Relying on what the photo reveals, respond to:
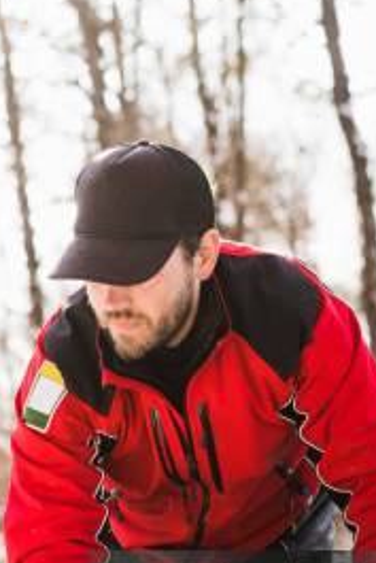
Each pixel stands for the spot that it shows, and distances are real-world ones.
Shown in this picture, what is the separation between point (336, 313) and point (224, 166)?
414 inches

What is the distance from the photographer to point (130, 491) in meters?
2.60

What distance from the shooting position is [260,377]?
2389 millimetres

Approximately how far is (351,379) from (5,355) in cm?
1551

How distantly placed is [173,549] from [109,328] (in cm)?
59

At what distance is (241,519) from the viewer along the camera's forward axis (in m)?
2.56

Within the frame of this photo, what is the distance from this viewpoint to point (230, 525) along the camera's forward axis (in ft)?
8.40

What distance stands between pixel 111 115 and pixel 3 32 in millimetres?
1314

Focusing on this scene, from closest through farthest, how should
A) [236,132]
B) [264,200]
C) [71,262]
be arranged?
[71,262]
[236,132]
[264,200]

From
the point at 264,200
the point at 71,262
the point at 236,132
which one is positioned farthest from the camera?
the point at 264,200

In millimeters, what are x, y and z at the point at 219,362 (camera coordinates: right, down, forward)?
(65, 163, 2378)

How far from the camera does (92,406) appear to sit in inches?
94.2

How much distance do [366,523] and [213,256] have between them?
62cm

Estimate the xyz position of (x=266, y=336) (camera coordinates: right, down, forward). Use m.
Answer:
(0.16, 0.11, 2.37)

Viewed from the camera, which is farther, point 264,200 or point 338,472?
point 264,200

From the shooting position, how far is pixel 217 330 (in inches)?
94.0

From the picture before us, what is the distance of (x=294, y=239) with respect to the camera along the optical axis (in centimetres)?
1668

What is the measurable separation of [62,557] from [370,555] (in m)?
0.63

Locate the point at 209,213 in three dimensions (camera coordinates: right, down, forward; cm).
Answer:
(4, -14, 244)

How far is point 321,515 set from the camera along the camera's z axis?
2744mm

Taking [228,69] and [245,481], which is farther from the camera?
[228,69]

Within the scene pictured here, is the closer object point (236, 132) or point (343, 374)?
point (343, 374)

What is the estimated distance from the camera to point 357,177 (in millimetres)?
9888
